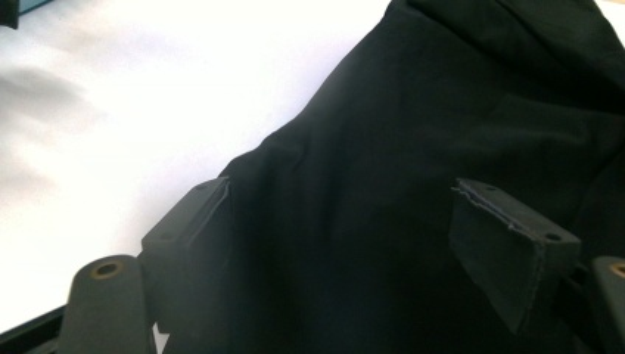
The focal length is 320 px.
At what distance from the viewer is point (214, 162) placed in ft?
0.613

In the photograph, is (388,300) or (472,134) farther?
(472,134)

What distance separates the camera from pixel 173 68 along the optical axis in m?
0.239

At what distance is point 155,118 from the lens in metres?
0.210

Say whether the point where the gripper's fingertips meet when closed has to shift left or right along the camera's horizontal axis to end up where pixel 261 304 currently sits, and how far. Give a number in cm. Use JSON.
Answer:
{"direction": "left", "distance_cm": 2.9}

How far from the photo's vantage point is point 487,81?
208 mm

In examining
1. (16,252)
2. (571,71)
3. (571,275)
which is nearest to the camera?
(571,275)

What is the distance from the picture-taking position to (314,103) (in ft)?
0.662

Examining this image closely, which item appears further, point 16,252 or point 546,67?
point 546,67

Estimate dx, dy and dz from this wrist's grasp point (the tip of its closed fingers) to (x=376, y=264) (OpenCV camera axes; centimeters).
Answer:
(1.9, 3.2, 2.7)

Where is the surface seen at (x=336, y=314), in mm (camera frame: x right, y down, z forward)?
(10, 54, 124)

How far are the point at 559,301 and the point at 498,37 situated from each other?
199 mm

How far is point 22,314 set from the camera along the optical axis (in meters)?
0.144

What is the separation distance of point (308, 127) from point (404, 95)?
0.065 metres

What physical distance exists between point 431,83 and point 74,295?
0.209 meters

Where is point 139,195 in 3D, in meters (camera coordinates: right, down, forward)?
(-0.096, 0.010, 0.177)

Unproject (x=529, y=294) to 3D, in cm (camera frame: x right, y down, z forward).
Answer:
(4.6, 2.5, 6.7)

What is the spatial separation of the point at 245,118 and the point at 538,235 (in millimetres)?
173

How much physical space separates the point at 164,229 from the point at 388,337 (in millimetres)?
88

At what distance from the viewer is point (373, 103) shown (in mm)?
198

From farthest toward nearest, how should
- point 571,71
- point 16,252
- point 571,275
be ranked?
point 571,71 → point 16,252 → point 571,275

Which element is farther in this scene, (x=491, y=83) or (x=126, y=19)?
(x=126, y=19)

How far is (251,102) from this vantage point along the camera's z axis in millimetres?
214

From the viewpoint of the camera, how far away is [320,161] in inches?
6.96

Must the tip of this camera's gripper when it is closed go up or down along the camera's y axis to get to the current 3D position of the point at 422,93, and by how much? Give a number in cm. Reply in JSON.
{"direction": "up", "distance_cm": 5.9}

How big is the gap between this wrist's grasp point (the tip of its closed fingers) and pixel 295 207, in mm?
55

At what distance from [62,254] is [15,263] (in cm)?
2.2
